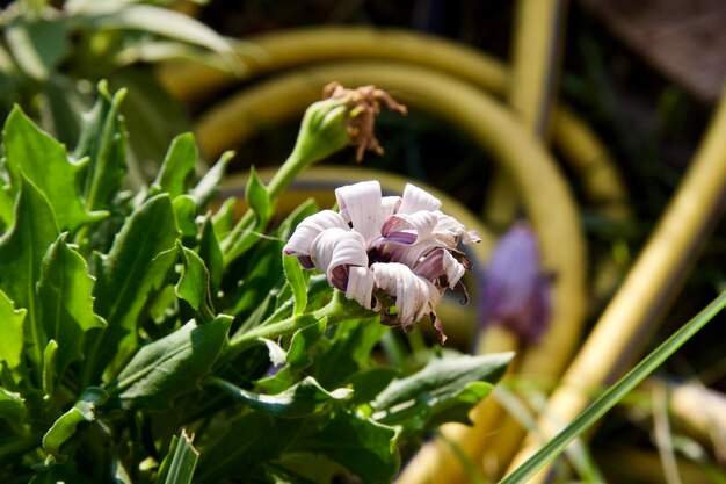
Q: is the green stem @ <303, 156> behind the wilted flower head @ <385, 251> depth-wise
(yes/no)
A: Yes
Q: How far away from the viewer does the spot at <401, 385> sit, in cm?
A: Looks like 42.2 centimetres.
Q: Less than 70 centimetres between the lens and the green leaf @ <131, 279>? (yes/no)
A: Yes
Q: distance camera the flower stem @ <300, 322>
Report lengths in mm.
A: Somewhere near 360 millimetres.
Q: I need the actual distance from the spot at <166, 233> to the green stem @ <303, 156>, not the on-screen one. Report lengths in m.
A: Just about 0.043 metres.
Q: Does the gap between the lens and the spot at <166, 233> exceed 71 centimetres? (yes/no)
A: No
